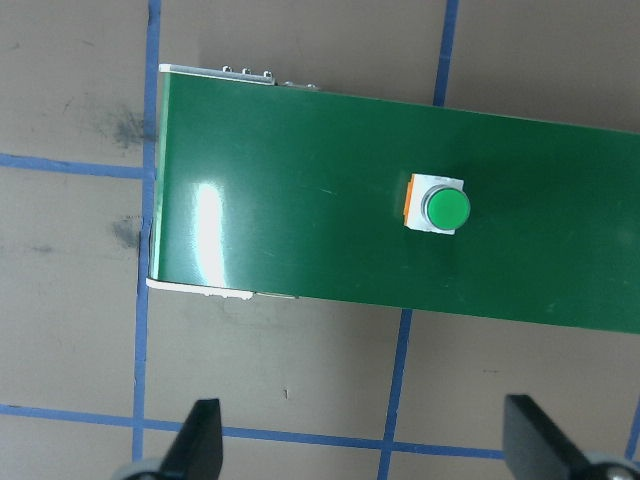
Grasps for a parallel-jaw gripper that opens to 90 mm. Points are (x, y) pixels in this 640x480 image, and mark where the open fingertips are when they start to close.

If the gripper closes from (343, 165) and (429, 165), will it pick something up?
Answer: No

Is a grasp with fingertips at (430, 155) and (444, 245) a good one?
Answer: Yes

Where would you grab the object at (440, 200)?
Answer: [[393, 200], [471, 205]]

